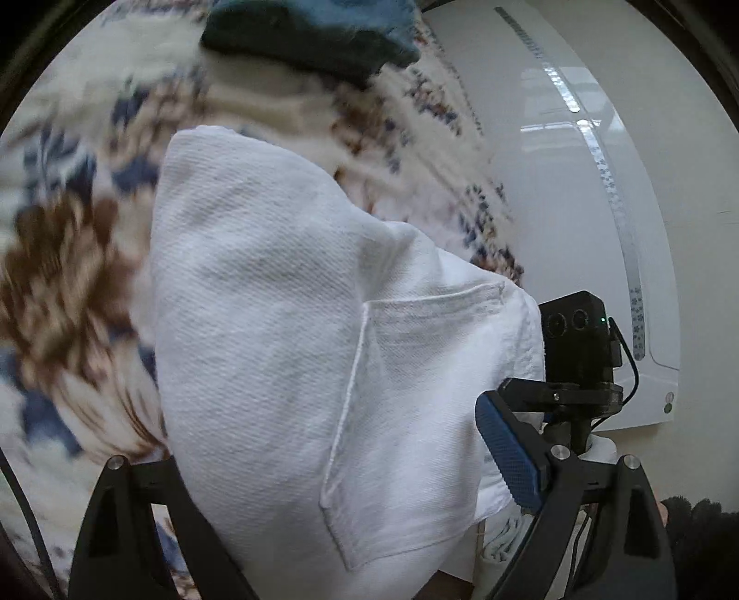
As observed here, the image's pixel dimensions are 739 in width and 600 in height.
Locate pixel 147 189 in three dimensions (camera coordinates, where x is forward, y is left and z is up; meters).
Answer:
(0.135, 0.154, 0.083)

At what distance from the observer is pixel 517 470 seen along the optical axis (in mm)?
71

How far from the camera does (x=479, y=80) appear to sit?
26.13 inches

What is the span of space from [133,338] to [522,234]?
79.1cm

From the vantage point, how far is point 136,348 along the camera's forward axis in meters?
0.125

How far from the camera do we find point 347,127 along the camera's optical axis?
270 mm

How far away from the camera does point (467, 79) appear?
0.686 m

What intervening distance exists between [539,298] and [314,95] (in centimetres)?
66.7

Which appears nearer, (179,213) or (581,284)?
(179,213)

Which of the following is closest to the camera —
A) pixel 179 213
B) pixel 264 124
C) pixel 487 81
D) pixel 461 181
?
pixel 179 213

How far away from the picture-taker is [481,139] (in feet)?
1.899

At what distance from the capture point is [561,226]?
0.591 m

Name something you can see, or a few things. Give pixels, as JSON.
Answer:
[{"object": "back pocket", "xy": [415, 415]}, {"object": "folded white pants", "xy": [295, 323]}, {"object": "patterned blanket", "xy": [69, 258]}]

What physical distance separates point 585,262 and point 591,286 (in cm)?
6.2

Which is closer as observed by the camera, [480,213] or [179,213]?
[179,213]

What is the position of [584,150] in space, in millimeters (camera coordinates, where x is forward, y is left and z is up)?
(516, -575, 438)

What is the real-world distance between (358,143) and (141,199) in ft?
0.756

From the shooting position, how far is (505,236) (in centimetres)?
55.1
